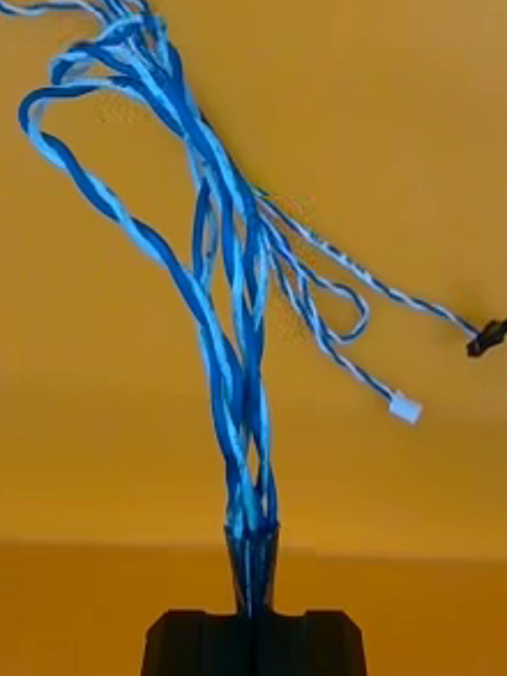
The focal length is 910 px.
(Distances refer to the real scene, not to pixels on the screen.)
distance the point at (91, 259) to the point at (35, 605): 9.6 centimetres
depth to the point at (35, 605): 26.2 centimetres
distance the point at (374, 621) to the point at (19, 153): 16.1 centimetres
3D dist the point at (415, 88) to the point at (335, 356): 7.8 centimetres
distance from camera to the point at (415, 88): 23.4 centimetres
